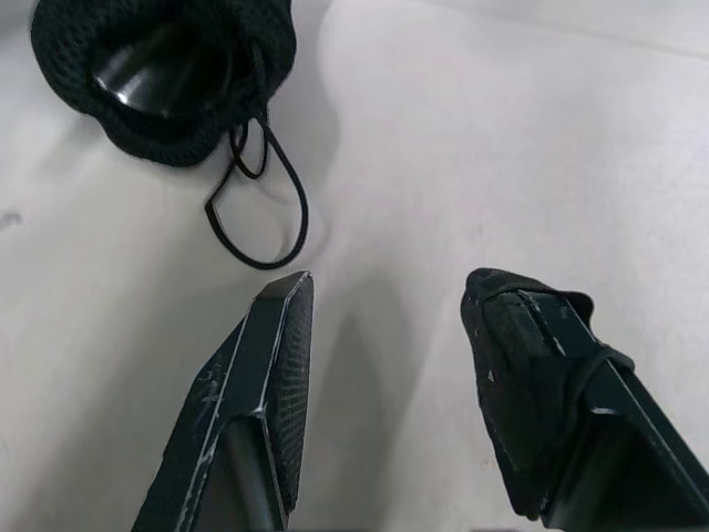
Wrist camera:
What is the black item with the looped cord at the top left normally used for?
It is normally used for holding and carrying small things.
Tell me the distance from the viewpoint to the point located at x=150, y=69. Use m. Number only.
0.125
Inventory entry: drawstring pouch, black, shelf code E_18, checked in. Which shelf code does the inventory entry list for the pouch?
The entry lists shelf code E_18.
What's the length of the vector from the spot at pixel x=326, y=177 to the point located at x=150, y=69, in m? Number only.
0.062
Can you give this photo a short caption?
Robot gripper near a black drawstring pouch
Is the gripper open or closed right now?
The gripper is open, with a wide gap between its two fingers.
